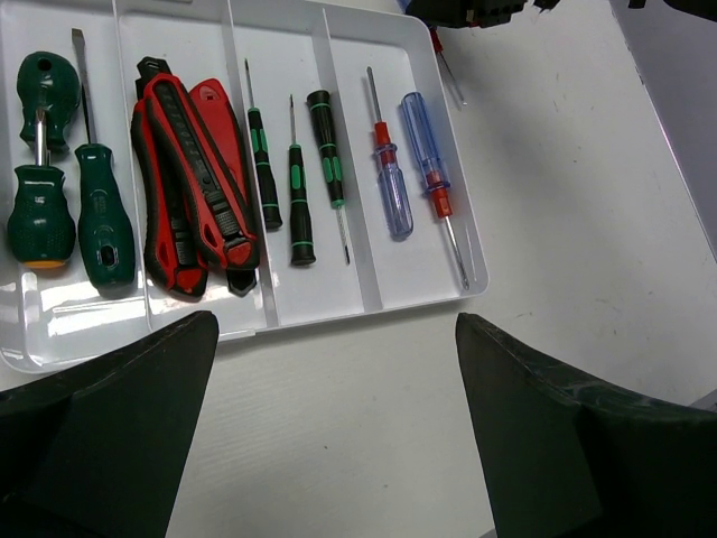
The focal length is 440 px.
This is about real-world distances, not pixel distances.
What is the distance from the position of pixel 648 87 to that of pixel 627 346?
1.230 feet

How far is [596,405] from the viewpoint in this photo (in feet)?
0.23

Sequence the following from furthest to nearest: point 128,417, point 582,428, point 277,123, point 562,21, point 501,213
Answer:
point 562,21 → point 501,213 → point 277,123 → point 128,417 → point 582,428

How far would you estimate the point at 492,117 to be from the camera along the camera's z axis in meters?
0.47

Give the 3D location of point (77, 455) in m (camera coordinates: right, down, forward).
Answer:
(-0.048, 0.032, 0.076)

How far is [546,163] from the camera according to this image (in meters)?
0.48

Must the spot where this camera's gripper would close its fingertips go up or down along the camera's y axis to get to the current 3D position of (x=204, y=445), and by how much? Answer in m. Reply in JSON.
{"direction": "down", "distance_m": 0.098}

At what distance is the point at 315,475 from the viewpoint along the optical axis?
316 millimetres

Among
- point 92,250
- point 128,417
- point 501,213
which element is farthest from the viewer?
point 501,213

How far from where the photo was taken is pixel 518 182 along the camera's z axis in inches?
18.05

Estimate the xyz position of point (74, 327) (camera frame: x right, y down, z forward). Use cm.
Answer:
(-17.5, 3.5, 27.6)

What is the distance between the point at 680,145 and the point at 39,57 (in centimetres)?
72.3

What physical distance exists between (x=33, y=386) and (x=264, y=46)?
362 mm

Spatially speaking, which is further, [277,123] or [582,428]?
[277,123]

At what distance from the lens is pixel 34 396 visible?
77 mm

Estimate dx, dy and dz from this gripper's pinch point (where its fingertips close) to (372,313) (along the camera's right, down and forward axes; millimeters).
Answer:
(22, 13, 183)

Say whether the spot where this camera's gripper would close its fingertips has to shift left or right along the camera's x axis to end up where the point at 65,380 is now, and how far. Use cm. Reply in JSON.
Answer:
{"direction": "left", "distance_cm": 5.1}

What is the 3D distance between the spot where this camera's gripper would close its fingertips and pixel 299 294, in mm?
192

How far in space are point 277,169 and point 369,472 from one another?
24.6 cm

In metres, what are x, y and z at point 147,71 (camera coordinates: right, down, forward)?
(-0.138, -0.138, 0.297)

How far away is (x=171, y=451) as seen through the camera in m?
0.12

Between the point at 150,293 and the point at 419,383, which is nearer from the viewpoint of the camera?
the point at 150,293

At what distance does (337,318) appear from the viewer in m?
0.32

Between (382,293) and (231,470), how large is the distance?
0.17m

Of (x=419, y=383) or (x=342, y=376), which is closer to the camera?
(x=342, y=376)

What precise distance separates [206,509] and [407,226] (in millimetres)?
255

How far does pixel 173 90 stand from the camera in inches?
11.73
